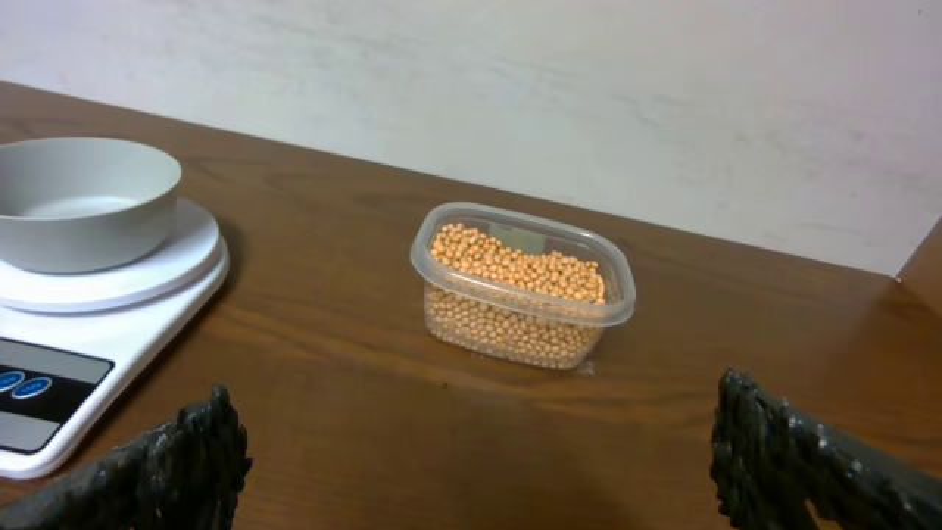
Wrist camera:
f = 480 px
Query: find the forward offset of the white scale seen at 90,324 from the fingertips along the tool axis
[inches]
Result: I'd say 6.7 in.
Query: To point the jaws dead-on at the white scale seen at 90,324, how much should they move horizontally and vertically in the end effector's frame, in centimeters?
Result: It's 22.8 cm to the left and 8.2 cm down.
